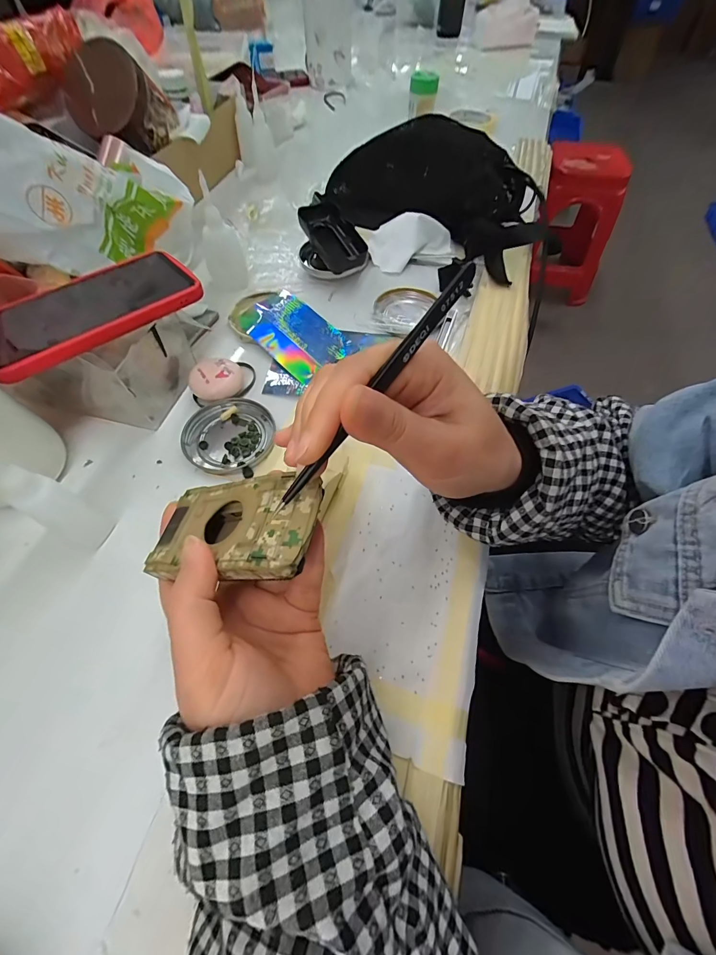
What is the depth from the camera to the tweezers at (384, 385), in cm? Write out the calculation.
Opposite edges: (475, 263), (279, 510)
Real span across the view ≈ 13.1 cm
Apparent span = √((475 - 279)² + (510 - 263)²) = 315 px
Focal length ≈ 370 px
Distance from the camera = focal length · real span / apparent span = 370 · 13.1 / 315 = 15.4 cm
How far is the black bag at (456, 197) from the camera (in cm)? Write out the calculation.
Opposite edges: (339, 162), (558, 249)
Real span across the view ≈ 31.2 cm
Apparent span = √((558 - 339)² + (249 - 162)²) = 236 px
Distance from the camera = focal length · real span / apparent span = 370 · 31.2 / 236 = 48.9 cm
